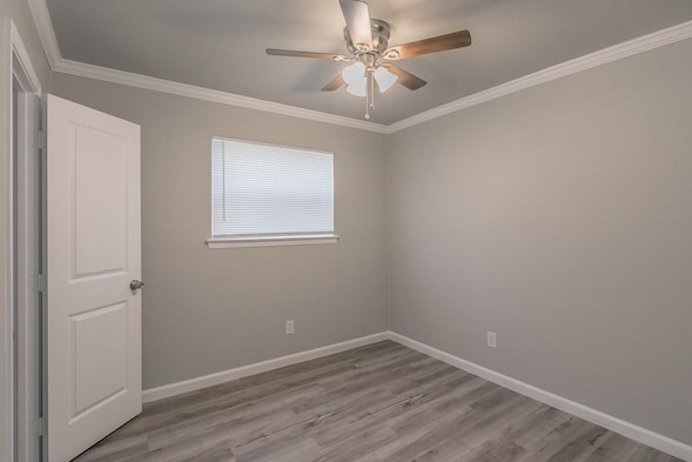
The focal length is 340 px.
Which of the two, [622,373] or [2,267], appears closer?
[2,267]

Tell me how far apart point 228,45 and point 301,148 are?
1307 mm

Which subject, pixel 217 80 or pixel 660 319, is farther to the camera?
pixel 217 80

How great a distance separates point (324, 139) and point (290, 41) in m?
1.42

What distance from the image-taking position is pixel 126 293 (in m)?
2.27

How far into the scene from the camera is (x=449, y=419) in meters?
2.40

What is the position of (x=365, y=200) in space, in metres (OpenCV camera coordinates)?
(0.22, -0.35, 3.83)

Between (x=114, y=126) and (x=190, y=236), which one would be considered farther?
(x=190, y=236)

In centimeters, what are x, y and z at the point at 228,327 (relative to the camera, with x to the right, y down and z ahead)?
(-103, 84, 294)

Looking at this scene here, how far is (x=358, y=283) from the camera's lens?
12.3 feet

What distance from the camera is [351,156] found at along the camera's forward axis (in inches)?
146

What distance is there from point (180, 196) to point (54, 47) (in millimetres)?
1183

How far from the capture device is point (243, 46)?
2.14 metres

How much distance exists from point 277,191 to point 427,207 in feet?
5.01

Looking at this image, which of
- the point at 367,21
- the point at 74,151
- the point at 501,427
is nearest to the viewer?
the point at 367,21

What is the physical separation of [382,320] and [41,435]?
2.98 meters

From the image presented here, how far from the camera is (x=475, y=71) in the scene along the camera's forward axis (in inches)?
99.2

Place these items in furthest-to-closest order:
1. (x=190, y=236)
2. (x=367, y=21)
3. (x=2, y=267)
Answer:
(x=190, y=236), (x=367, y=21), (x=2, y=267)

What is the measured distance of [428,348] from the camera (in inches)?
139

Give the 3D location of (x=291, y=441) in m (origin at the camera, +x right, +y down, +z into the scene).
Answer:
(-0.35, 1.33, 2.14)

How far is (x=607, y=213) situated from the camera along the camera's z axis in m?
2.30

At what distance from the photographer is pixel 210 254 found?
113 inches

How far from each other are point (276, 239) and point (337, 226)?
0.72m
